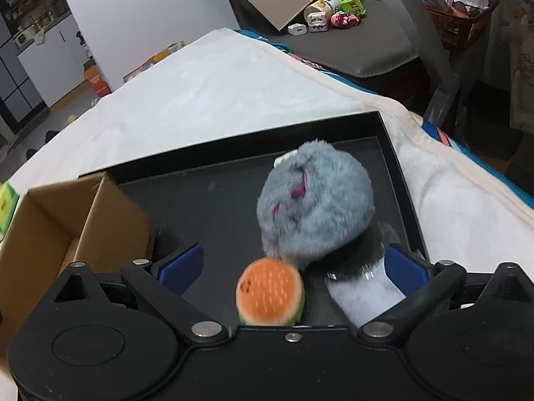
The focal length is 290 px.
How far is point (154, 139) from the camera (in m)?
0.43
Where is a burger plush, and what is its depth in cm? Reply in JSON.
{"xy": [270, 290], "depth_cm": 19.8}
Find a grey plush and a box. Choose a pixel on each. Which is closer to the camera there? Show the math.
Grey plush: at (317, 208), depth ≈ 19.1 cm
Box: at (66, 226), depth ≈ 26.7 cm
Comparison: 19.1 < 26.7
Answer: grey plush
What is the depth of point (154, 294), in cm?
6.8
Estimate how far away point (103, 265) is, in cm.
18.9
